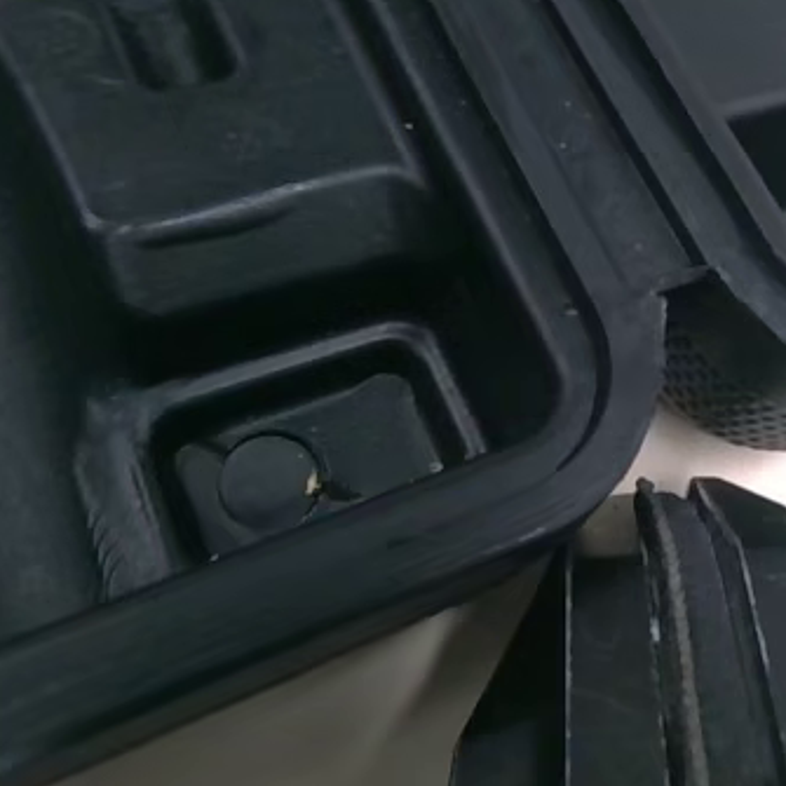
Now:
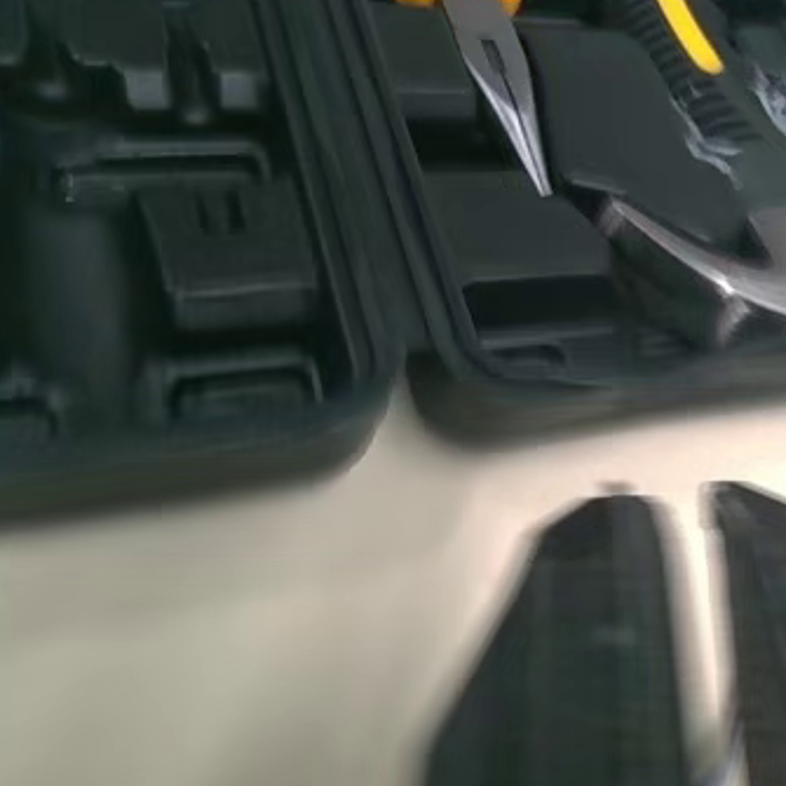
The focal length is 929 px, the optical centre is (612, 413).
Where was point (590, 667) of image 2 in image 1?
on the gripper
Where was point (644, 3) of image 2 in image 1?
out of view
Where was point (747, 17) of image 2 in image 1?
out of view
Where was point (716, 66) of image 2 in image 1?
out of view
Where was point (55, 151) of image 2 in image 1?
out of view
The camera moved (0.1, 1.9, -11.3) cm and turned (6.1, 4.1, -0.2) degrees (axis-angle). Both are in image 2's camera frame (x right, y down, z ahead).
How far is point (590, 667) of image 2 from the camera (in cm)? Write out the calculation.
Same point in image 1: it moves with the camera, so can't triangulate
Depth by eye ≈ 6.5 cm
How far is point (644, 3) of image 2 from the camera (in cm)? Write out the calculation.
Same point in image 1: out of view, so can't triangulate
Depth by eye ≈ 26.1 cm
